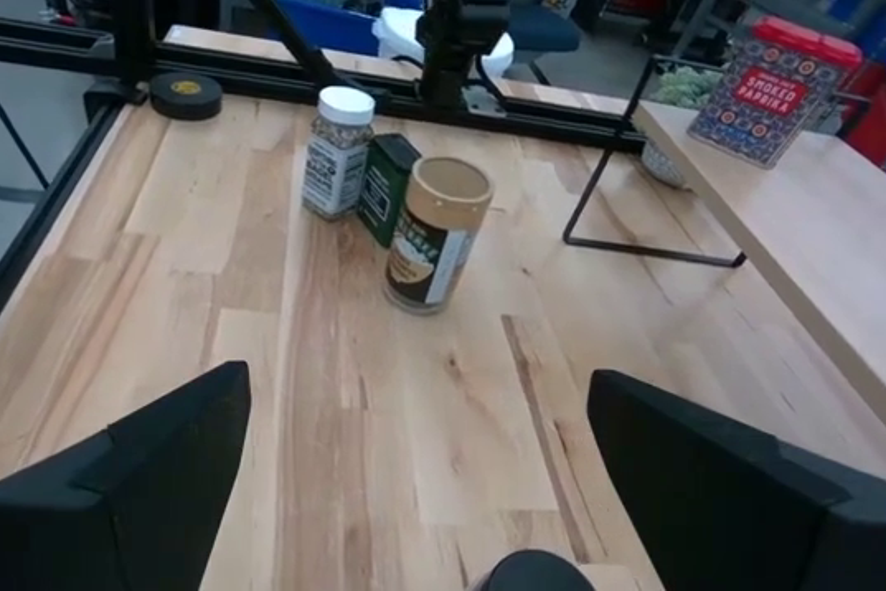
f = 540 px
(1) From the camera's view, which way, left or right, would the white-lidded jar need to slide to meet the gripper?
a: left b: right
Solution: b
(2) Would a sideways shift to the camera's left take the gripper toward or away from the white-lidded jar?
a: away from b: toward
Solution: b
